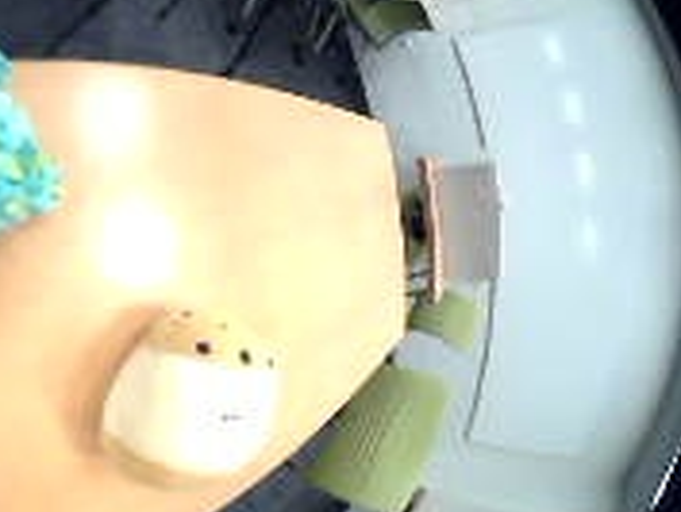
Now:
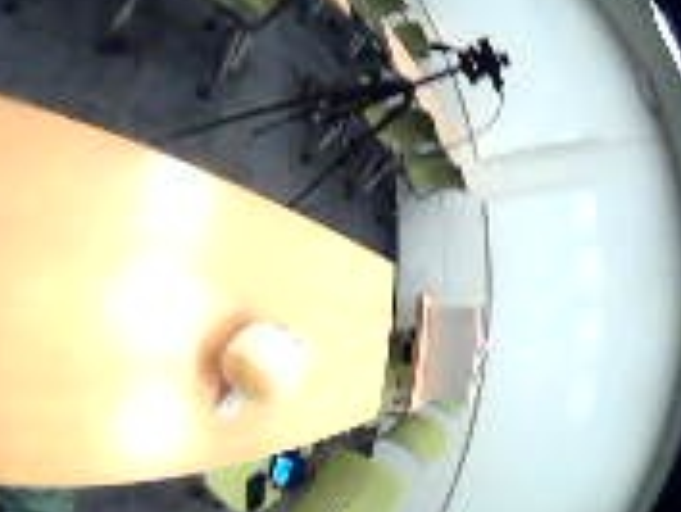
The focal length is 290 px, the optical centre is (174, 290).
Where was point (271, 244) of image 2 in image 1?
[163, 127]
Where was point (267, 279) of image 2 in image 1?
[176, 200]
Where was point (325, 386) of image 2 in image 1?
[337, 332]
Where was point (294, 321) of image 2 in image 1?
[260, 258]
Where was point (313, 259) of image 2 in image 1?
[266, 134]
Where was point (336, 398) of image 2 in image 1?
[355, 337]
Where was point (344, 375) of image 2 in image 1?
[360, 301]
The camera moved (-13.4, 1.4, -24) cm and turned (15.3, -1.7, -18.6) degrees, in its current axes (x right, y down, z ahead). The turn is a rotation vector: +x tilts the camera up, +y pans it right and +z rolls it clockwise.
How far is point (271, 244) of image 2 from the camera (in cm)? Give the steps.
Match in image 1: (163, 127)
Lens distortion: too large to triangulate
Depth ≈ 47.7 cm
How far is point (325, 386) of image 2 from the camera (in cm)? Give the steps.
Match in image 1: (337, 332)
Lens distortion: too large to triangulate
Depth ≈ 56.6 cm
